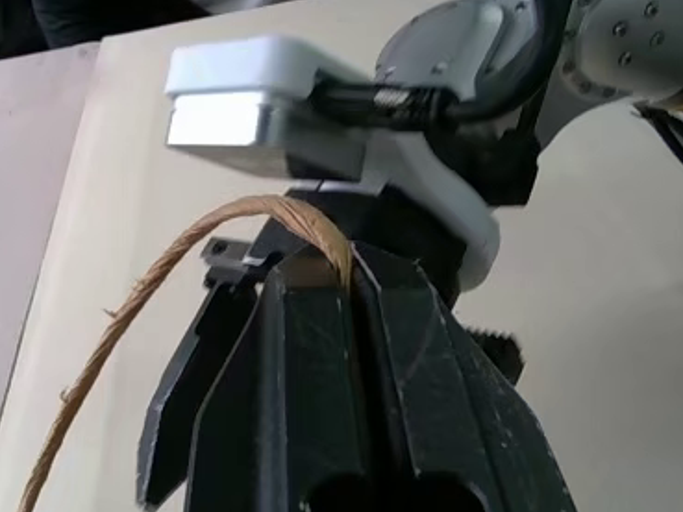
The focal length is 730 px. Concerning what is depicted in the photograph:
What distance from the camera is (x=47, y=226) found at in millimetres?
453

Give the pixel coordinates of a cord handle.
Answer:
(124, 316)

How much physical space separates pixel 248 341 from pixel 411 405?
1.8 centimetres

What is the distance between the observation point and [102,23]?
852mm

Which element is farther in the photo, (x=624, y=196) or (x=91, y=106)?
(x=91, y=106)

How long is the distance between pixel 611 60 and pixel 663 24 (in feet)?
0.064

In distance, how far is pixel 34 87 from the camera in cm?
62.2

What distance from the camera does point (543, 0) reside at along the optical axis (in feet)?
0.707

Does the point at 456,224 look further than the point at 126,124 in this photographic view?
No

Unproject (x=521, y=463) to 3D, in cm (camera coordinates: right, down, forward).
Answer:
(1.5, 1.8, 6.5)

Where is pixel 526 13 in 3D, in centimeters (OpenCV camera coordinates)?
(5.8, -7.7, 23.6)

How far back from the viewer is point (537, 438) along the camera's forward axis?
67 millimetres

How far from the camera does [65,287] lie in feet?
1.337

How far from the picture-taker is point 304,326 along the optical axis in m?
0.071

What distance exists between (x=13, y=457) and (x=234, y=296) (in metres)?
0.185

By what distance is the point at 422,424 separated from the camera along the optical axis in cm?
6.4

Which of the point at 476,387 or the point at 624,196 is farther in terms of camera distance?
the point at 624,196
